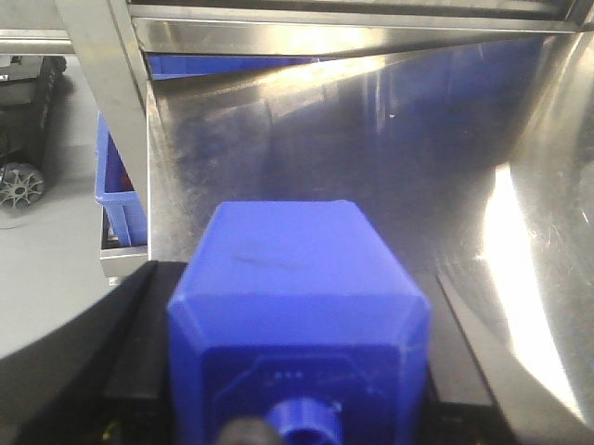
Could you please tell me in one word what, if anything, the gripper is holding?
Nothing
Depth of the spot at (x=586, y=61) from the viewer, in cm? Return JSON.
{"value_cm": 56.6}
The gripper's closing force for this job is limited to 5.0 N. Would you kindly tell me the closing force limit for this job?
5.0 N
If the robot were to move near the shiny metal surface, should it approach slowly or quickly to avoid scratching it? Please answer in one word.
Slowly
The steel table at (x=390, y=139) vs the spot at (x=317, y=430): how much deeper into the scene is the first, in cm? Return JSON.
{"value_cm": 40.2}
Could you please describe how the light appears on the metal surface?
The light makes bright, glossy reflections on the metal surface, including a strong white streak on the right side.
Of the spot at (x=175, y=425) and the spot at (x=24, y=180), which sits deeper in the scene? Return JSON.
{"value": "spot at (x=24, y=180)"}
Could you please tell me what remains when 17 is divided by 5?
The remainder is 2 when 17 is divided by 5.
